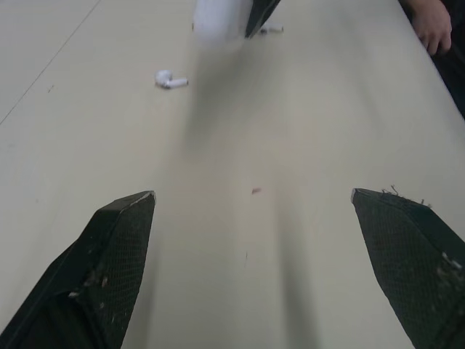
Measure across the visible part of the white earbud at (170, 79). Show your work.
Physical size: about 3.0 cm
Opposite edges: (155, 79), (187, 79)
Size in the image = 187 - 155 = 32 px
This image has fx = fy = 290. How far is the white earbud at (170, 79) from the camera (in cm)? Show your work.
Depth = focal length * physical size / size in the image = 290 * 3.0 / 32 = 27.2 cm
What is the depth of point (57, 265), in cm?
6.2
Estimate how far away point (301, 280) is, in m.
0.162
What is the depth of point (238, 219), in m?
0.185
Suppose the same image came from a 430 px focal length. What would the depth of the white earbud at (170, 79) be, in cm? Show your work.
Depth = focal length * physical size / size in the image = 430 * 3.0 / 32 = 40.3 cm
